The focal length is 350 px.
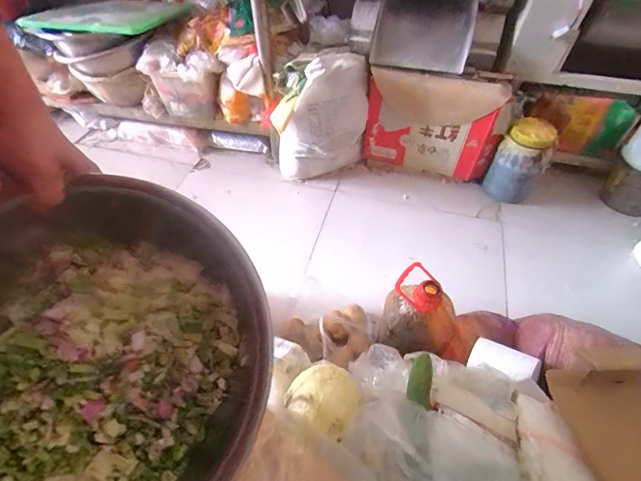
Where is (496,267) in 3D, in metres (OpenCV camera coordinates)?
(0.575, 0.089, 1.136)

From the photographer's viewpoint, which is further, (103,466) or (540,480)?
(540,480)

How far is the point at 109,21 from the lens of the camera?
1335mm

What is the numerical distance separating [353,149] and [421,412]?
1.10 m

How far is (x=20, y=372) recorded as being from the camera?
0.33m

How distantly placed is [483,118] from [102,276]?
1186 mm

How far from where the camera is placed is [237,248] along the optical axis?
0.35 meters

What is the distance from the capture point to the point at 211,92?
1.35 metres

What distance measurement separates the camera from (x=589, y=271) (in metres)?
1.27

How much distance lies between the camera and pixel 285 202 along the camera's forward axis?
1433mm

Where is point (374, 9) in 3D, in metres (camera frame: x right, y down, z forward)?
(0.186, -0.795, 1.199)

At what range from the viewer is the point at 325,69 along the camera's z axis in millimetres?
1063

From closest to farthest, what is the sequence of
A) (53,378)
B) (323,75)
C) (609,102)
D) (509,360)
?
(53,378) < (509,360) < (323,75) < (609,102)

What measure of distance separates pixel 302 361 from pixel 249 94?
0.99 metres

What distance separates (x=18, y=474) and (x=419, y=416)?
448mm

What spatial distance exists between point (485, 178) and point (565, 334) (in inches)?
31.13

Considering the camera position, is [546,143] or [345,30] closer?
[546,143]

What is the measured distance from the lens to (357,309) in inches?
39.25

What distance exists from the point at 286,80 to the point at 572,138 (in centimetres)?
109.7

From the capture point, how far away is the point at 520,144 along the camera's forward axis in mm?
1153

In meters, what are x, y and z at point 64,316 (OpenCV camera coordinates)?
(-0.256, 0.076, 0.347)

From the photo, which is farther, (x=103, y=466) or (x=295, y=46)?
(x=295, y=46)

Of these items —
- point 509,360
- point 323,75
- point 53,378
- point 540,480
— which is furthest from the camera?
point 323,75
